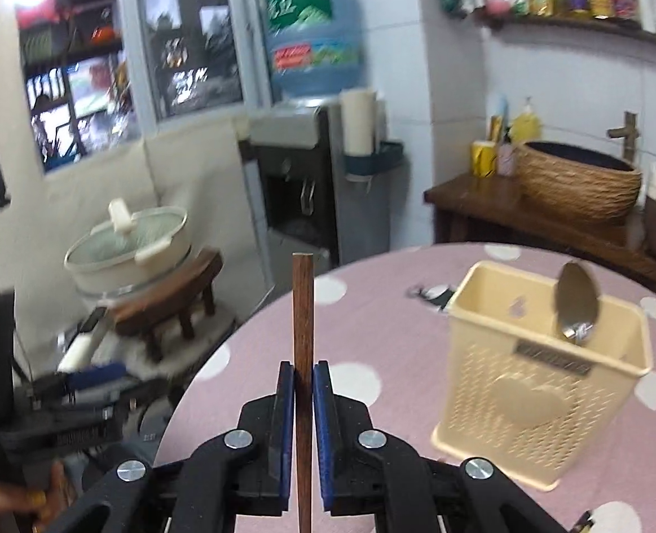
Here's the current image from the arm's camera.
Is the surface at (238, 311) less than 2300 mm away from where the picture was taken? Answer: Yes.
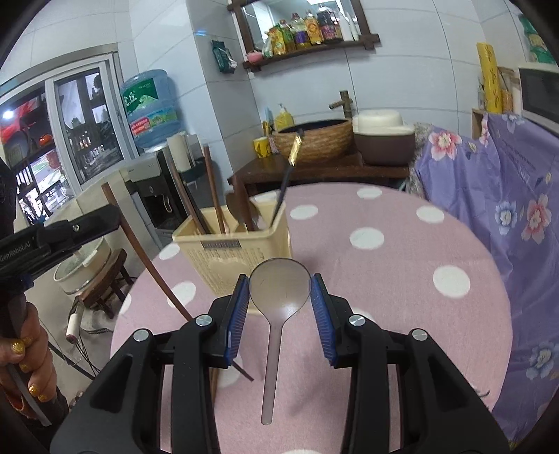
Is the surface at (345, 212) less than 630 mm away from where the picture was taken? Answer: Yes.
